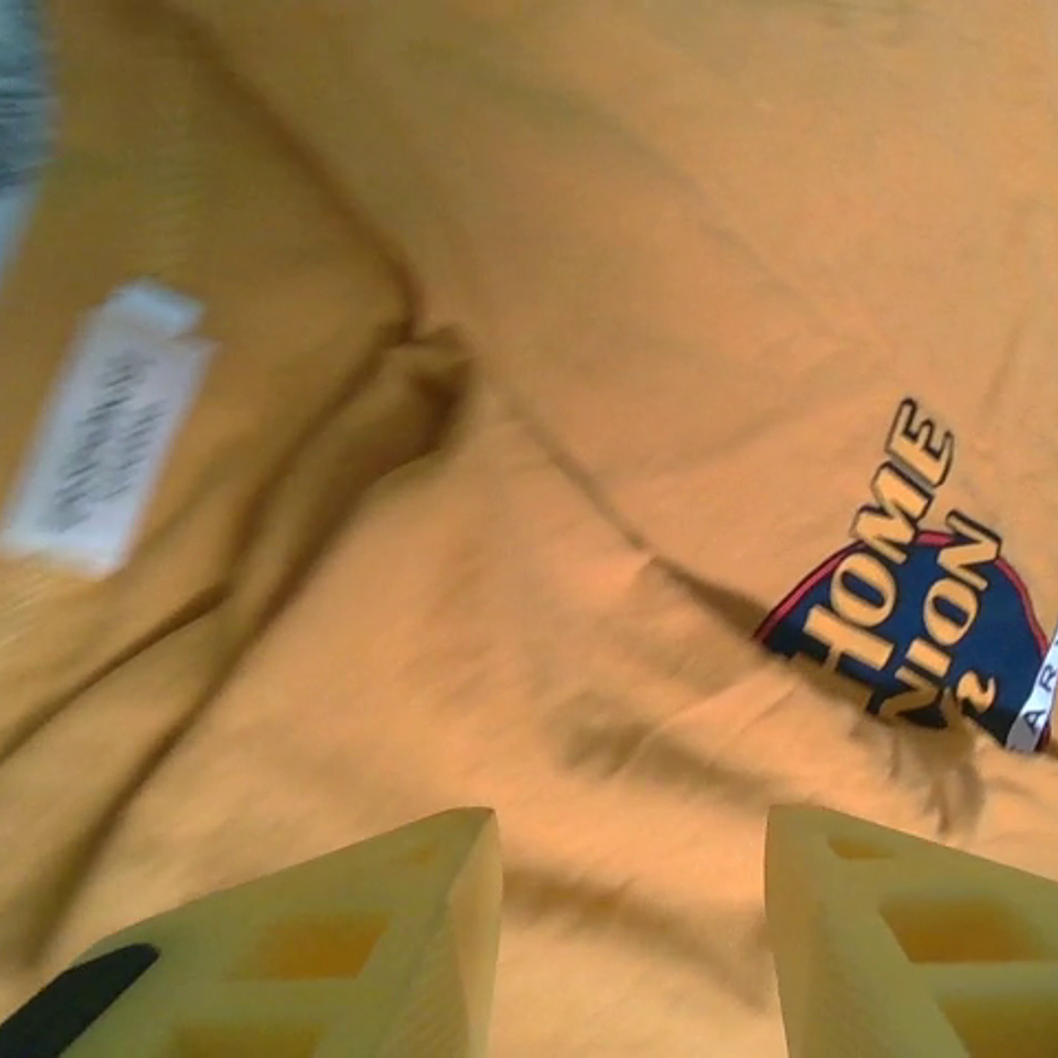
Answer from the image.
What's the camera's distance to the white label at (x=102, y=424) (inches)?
~5.4 inches.
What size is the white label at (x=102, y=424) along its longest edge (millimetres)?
~48 millimetres.
